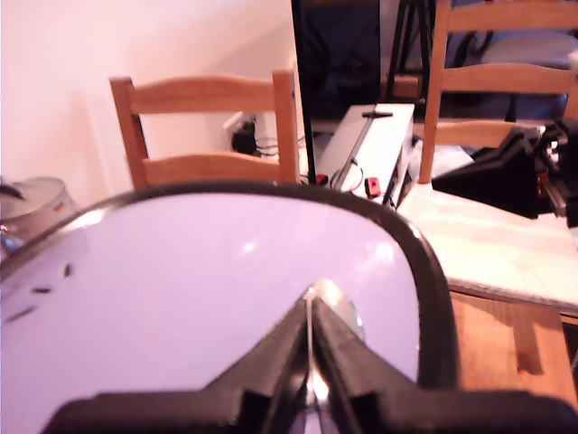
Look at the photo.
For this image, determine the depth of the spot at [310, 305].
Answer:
About 0.126 meters from the camera.
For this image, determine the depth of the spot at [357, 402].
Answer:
About 0.070 meters from the camera.
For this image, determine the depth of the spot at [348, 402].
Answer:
About 0.076 meters from the camera.
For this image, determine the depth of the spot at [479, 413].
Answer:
About 0.053 meters from the camera.
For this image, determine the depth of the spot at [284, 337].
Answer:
About 0.102 meters from the camera.
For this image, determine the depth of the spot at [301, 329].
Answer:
About 0.108 meters from the camera.
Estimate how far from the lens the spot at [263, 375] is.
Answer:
About 0.085 meters from the camera.
